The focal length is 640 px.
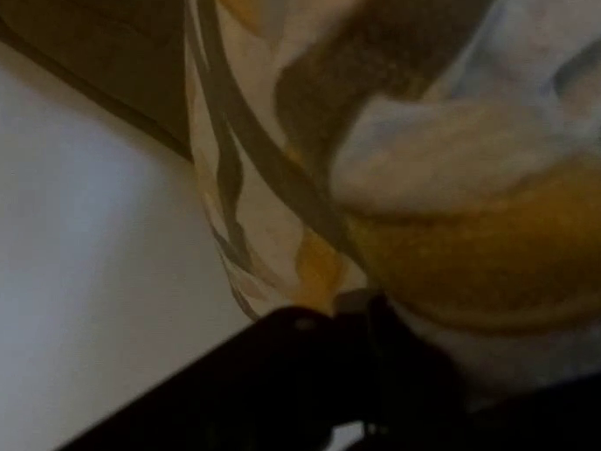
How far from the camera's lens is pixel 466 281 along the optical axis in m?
0.118

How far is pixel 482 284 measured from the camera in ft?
0.384

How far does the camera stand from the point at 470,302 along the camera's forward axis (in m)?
0.118

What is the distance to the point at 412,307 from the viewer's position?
124 millimetres

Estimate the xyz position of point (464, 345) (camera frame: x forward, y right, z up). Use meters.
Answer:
(0.119, 0.030, -0.022)

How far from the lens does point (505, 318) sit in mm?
115

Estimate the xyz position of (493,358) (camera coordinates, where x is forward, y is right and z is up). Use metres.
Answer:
(0.111, 0.033, -0.023)

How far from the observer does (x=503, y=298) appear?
11.6 cm

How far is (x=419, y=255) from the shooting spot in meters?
0.122

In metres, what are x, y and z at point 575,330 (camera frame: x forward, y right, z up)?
(0.111, 0.047, -0.018)

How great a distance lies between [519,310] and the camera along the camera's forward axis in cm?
11.5

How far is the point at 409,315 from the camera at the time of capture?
0.124 m
